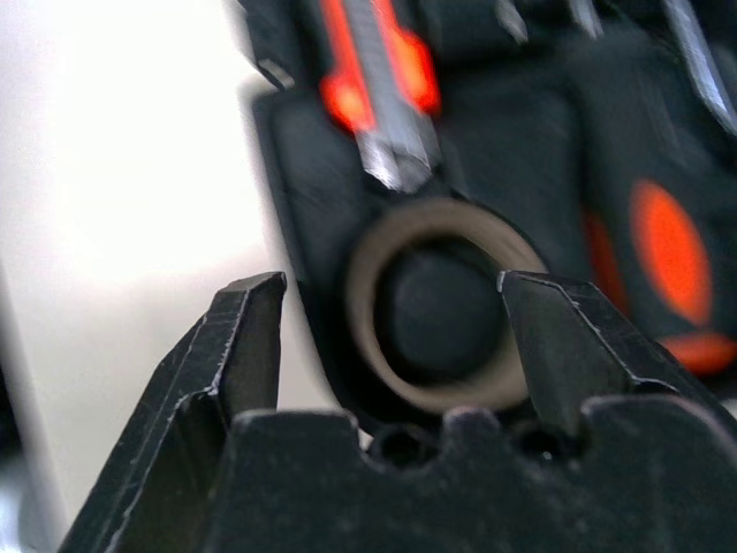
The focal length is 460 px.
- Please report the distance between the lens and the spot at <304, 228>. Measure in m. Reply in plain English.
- Depth: 0.131 metres.
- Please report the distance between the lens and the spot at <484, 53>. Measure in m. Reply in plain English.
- Depth: 0.128 metres.
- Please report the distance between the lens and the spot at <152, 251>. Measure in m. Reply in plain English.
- Depth: 0.152 metres.
